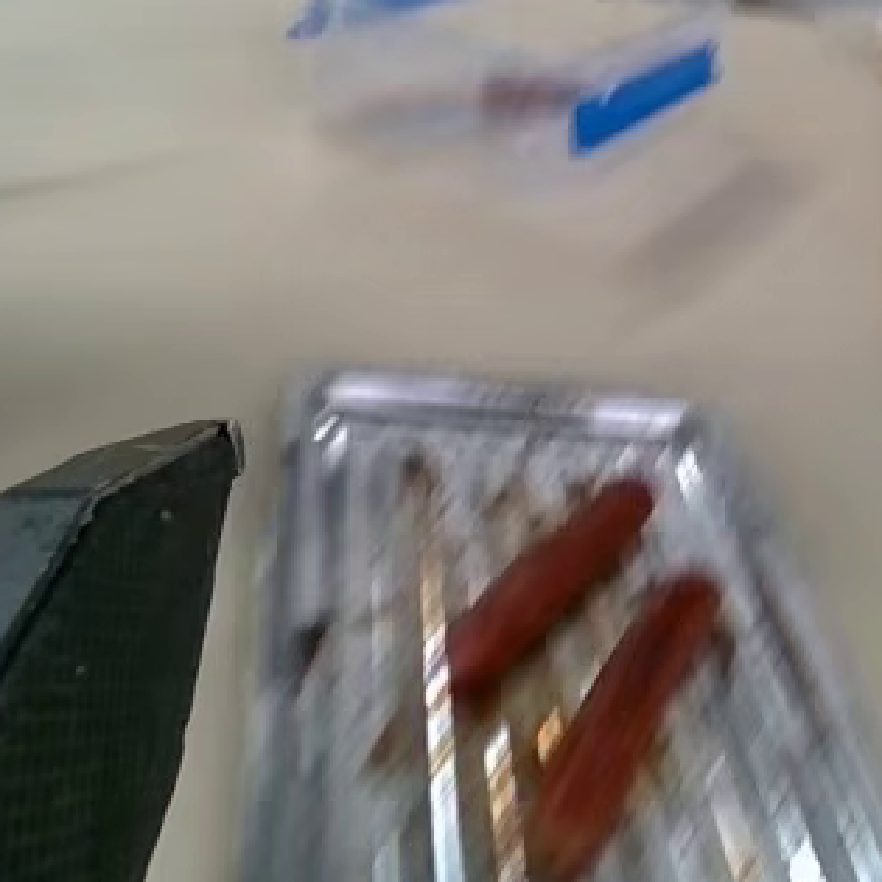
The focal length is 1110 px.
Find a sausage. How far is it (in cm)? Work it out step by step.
Location: (595, 768)
Edge pixels: (581, 707), (653, 744)
Span in pixels = √((653 - 581)² + (744 - 707)²) = 81 px
Real span ≈ 1.8 cm
Distance = focal length × real span / span in pixels = 1110 × 1.8 / 81 = 24.7 cm
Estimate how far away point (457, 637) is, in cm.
26.1
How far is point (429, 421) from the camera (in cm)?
34.0
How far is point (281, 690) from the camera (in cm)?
24.6
